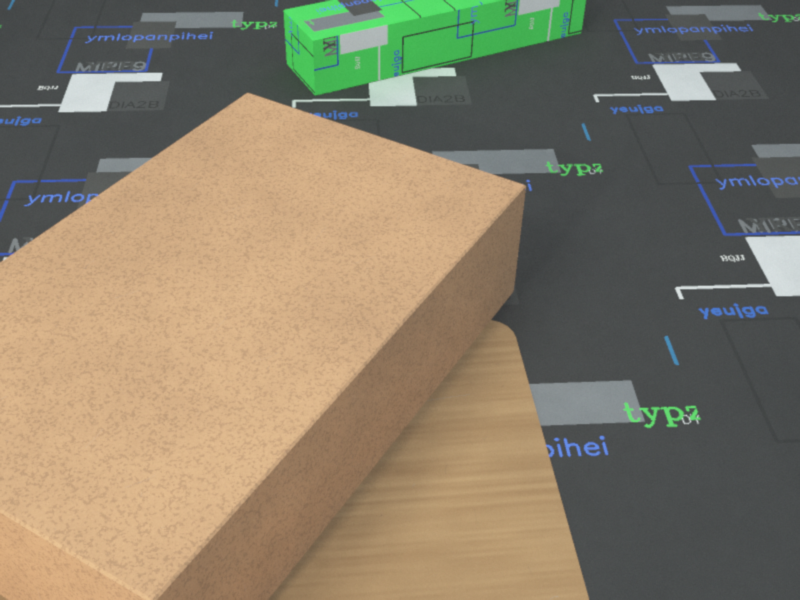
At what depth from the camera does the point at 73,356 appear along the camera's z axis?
1.094 ft

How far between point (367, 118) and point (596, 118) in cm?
13.0

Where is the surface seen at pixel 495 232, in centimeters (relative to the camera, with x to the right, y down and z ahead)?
(3.8, -2.7, 40.2)

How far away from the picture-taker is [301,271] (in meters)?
0.369

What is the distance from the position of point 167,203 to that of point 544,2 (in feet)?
1.056

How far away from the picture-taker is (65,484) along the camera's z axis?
0.962 ft

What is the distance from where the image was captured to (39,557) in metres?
0.290

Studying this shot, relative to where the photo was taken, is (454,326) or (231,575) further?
(454,326)

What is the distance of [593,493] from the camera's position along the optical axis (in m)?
0.368

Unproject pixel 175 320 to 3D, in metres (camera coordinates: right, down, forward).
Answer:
(-0.078, 0.007, 0.348)

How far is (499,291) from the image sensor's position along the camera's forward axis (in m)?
0.434

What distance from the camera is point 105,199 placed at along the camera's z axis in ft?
1.318

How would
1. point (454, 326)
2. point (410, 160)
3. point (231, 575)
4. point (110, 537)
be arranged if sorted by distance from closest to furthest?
point (110, 537)
point (231, 575)
point (454, 326)
point (410, 160)

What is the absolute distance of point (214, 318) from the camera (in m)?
0.349

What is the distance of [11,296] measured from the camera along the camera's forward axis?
35.6cm

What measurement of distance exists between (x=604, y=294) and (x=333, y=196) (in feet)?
0.441

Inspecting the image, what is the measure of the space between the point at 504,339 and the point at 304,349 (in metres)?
0.120

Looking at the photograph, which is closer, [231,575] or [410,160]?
[231,575]

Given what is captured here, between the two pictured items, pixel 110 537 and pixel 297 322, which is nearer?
pixel 110 537

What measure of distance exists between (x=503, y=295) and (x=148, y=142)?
8.85 inches

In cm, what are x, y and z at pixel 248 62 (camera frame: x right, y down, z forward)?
(-9.3, -14.5, 61.5)

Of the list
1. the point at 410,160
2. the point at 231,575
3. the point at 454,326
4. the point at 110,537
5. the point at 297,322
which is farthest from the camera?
the point at 410,160

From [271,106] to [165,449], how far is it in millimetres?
205
